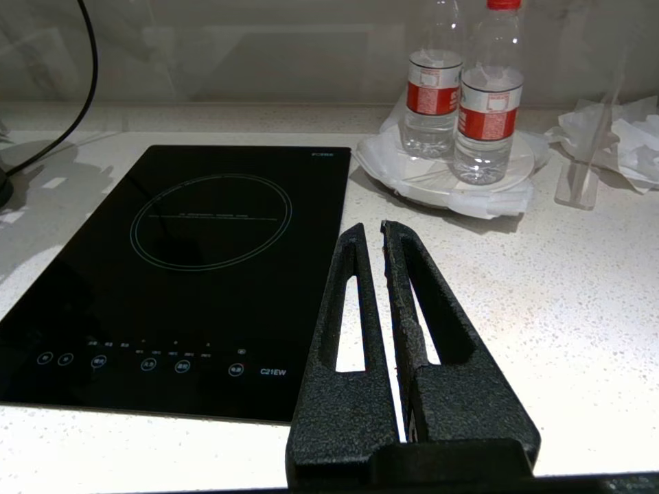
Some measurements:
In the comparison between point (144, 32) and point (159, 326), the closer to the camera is point (159, 326).
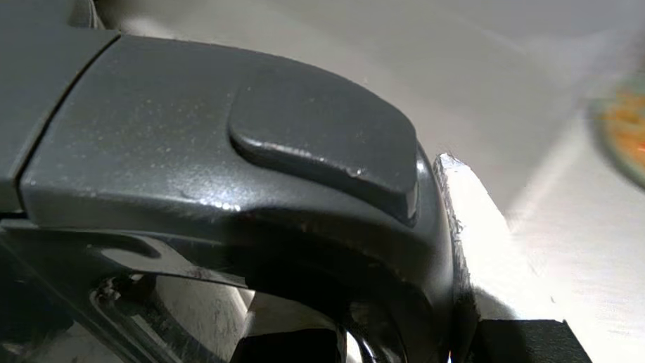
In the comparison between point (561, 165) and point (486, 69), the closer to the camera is point (561, 165).
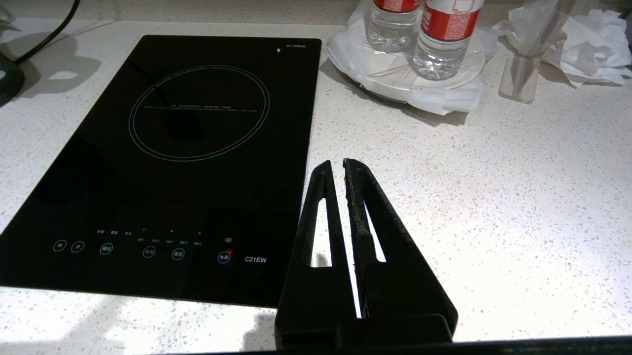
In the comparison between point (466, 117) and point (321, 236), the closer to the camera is point (321, 236).
